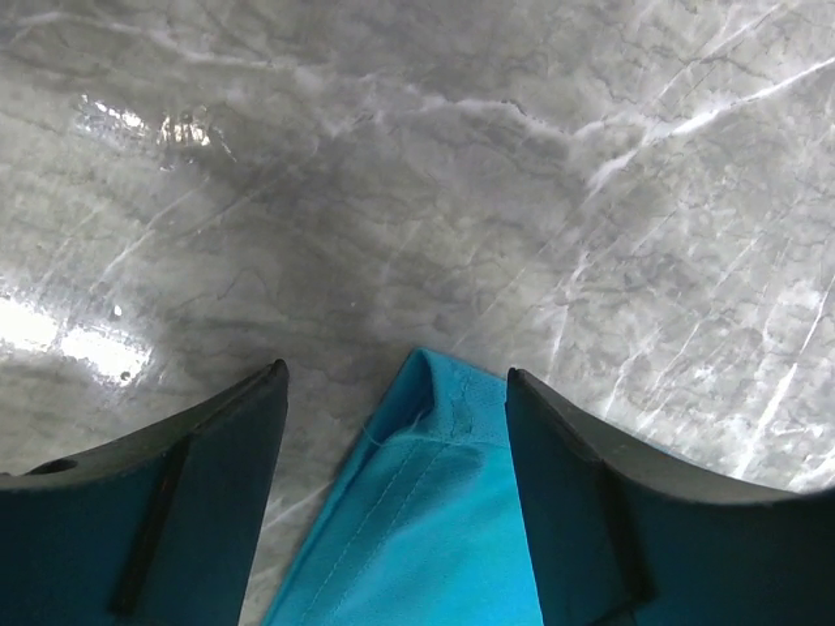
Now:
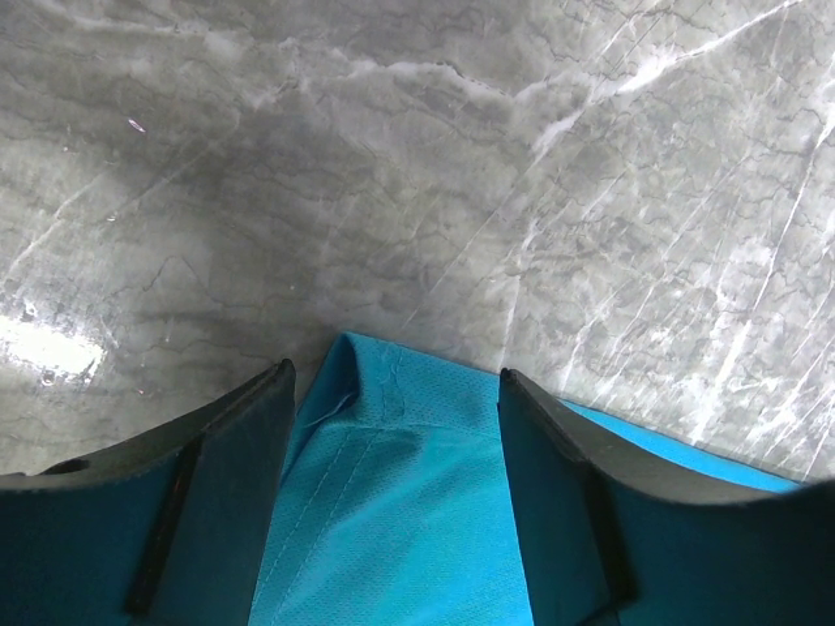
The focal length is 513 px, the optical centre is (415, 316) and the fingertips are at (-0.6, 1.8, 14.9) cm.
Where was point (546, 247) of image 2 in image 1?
[594, 279]
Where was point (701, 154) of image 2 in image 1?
[752, 196]
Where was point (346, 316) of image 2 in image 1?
[400, 334]
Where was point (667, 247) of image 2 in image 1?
[714, 285]
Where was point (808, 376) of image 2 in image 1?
out of view
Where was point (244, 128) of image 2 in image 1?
[321, 154]
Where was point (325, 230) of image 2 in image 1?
[387, 252]
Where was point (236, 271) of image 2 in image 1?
[303, 286]
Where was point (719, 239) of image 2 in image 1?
[767, 280]
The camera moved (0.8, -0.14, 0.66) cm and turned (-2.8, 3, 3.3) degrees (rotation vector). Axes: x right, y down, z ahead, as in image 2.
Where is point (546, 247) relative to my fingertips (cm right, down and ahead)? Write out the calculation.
Match in image 1: (594, 279)
Lens distortion: small, but the parallax is too slight for a reliable depth
Estimated depth ≈ 17.6 cm
Right of the camera = (x − centre x) × depth ÷ focal length = (546 − 415) × 17.6 ÷ 513 = 4.5 cm
Down from the camera = (y − centre y) × depth ÷ focal length = (247 − 316) × 17.6 ÷ 513 = -2.4 cm
Offset = (right, down, depth) − fingertips = (4.5, -2.4, 17.6) − (-0.6, 1.8, 14.9) = (5.1, -4.2, 2.7) cm
Is that point where the fingertips would close? no
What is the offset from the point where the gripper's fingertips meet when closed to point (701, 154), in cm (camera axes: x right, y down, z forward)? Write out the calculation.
Match in image 1: (752, 196)
Lens distortion: small, but the parallax is too slight for a reliable depth
Estimated depth ≈ 19.1 cm
Right of the camera ≈ 10.8 cm
Down from the camera ≈ -6.1 cm
Offset = (right, down, depth) − fingertips = (10.8, -6.1, 19.1) − (-0.6, 1.8, 14.9) = (11.4, -7.9, 4.2) cm
Is that point where the fingertips would close? no
